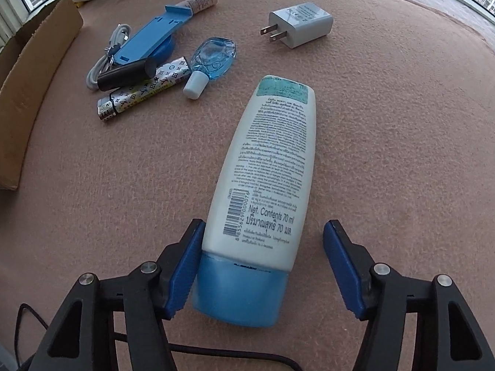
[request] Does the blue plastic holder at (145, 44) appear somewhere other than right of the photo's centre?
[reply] yes
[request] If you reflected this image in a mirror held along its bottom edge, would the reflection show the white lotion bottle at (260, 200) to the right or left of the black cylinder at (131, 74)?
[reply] right
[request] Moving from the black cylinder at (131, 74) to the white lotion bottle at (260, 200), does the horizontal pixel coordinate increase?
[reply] yes
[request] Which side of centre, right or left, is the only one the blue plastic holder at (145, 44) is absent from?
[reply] right
